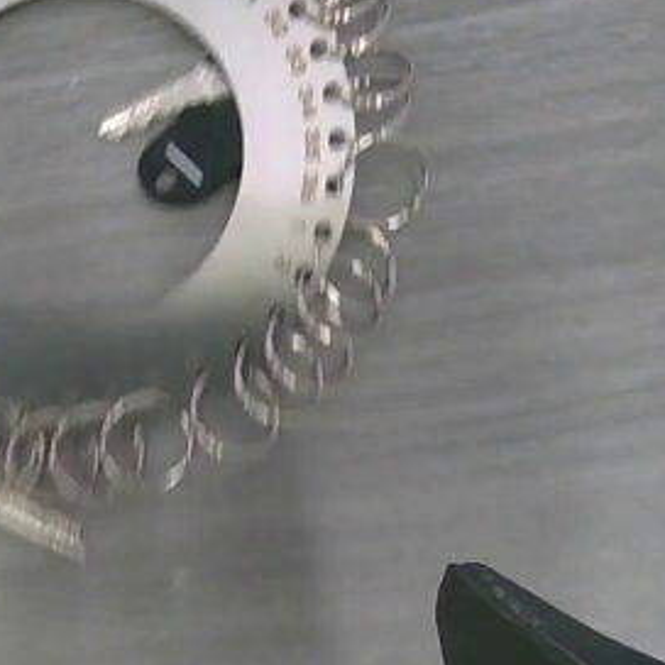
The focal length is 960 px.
1. Swinging the camera right or left would put the black key tag @ column 189, row 162 closer to the centre of view. Which is it?
left
2. When the black key tag @ column 189, row 162 is dragged toward the photo's centre, which side of it leads, right or left?
right
